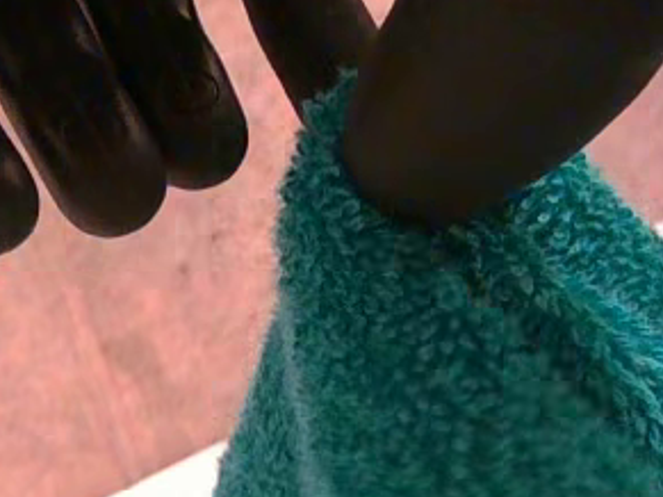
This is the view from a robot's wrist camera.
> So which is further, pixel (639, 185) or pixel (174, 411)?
pixel (639, 185)
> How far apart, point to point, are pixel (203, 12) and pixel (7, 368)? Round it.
about 13 inches
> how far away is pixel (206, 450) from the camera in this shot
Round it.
about 30 inches
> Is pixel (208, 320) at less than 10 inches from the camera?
no
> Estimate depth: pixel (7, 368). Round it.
about 27 inches
